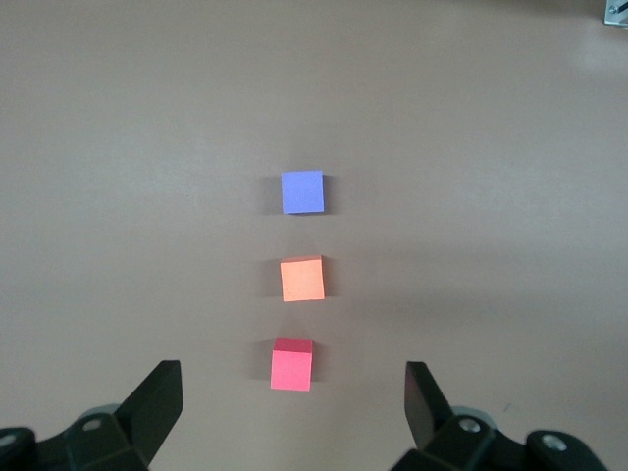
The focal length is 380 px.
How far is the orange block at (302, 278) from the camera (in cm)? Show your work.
Real span ≈ 6.4 cm
Endpoints: (300, 257), (304, 299)
Span in pixels = √((304 - 300)² + (299 - 257)²) = 42 px
Depth = focal length × real span / span in pixels = 380 × 6.4 / 42 = 57.9 cm
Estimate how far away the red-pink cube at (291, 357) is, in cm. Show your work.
Real span ≈ 7.8 cm
Endpoints: (290, 390), (293, 339)
Span in pixels = √((293 - 290)² + (390 - 339)²) = 51 px
Depth = focal length × real span / span in pixels = 380 × 7.8 / 51 = 58.1 cm
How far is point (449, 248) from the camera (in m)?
0.632
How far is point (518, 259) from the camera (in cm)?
63.6
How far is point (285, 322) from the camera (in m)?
0.639
